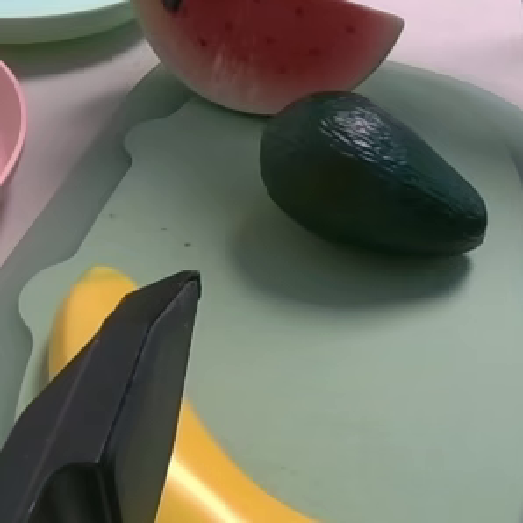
Can you tell me if the avocado is right or left of the watermelon in this shot?
Answer:
Right.
Up or down in the image: which way must the avocado move to reach the watermelon?
Answer:
Up.
Quick one: the avocado narrower than 8 cm?
Answer:
Yes.
